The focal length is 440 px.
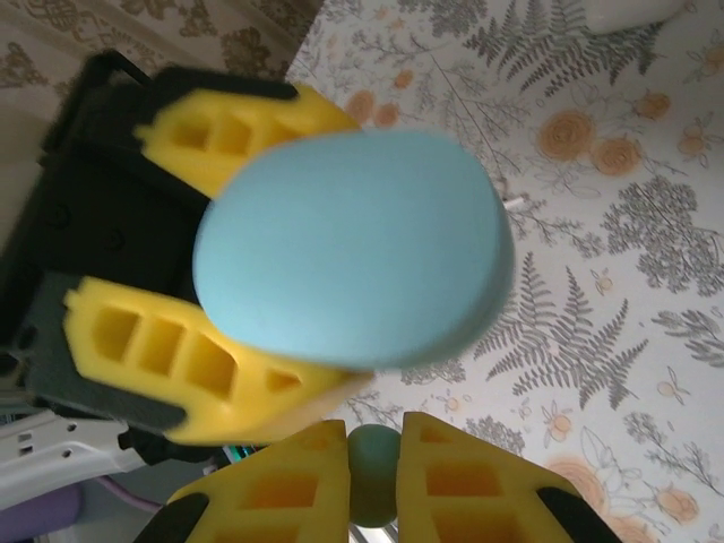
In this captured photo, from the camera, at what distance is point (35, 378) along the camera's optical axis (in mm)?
92

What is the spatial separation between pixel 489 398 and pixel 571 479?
0.242 ft

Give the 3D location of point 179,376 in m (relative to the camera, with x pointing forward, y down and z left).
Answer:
(0.086, 0.021, 0.036)

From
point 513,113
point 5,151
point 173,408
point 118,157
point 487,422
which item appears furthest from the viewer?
point 5,151

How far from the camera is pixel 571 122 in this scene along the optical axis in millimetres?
331

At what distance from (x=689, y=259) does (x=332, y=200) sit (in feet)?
0.953

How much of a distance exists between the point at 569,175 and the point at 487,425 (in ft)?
0.643

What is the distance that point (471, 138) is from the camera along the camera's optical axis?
37.9 cm

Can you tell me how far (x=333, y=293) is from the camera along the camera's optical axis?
0.067m

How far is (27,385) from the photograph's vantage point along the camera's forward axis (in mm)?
92

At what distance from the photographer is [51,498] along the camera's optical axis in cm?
63.7

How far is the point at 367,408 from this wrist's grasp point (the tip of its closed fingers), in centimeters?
31.5

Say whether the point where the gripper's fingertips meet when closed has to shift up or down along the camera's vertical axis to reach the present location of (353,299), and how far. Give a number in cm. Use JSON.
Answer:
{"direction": "up", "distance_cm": 3.1}

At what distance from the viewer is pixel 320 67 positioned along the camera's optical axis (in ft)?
1.678

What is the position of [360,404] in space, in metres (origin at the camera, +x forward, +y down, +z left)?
(0.401, 0.121, 0.005)

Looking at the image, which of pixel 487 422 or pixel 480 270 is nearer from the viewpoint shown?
pixel 480 270

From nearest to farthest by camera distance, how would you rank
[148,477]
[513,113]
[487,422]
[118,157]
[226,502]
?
[226,502], [118,157], [487,422], [513,113], [148,477]

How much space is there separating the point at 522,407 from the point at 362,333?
29.0 cm

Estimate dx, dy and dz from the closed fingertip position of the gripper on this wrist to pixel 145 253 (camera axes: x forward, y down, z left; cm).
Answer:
(3.6, -4.1, 6.6)

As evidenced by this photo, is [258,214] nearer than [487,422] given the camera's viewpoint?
Yes

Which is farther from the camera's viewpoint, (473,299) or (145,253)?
(145,253)

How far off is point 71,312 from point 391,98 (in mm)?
401

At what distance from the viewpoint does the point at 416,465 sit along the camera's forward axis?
7.0 cm

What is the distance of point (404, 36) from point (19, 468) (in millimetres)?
486

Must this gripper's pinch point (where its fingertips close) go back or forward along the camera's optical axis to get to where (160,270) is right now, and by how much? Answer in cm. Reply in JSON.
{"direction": "forward", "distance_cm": 4.0}

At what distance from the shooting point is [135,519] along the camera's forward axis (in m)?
0.577

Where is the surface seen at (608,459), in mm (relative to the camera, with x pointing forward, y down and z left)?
(281, 121, -156)
